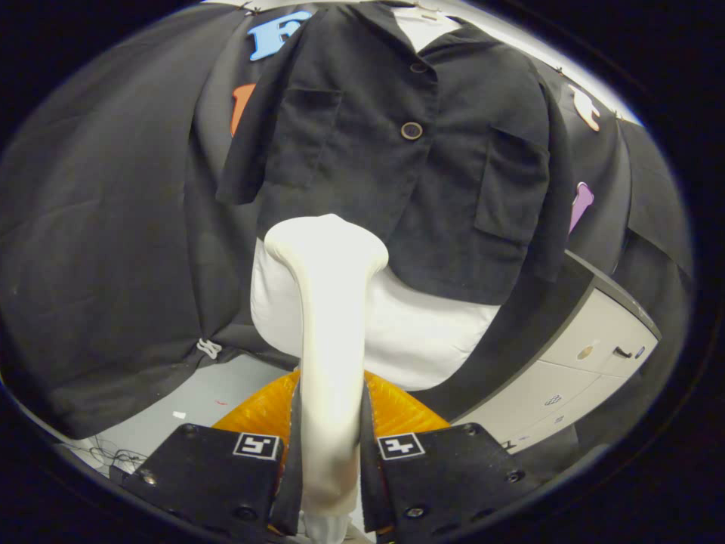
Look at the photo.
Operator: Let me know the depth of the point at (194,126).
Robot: 47.9 centimeters.
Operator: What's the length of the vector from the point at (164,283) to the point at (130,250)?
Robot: 22.6 centimeters.
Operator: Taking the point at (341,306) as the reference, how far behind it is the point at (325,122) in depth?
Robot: 9.5 centimeters.
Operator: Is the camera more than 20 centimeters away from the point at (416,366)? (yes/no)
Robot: Yes.
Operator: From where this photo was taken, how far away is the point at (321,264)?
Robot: 14.5 centimeters.
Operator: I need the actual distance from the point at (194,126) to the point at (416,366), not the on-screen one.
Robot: 91.4 centimeters.
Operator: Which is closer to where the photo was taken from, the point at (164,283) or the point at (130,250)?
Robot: The point at (130,250).
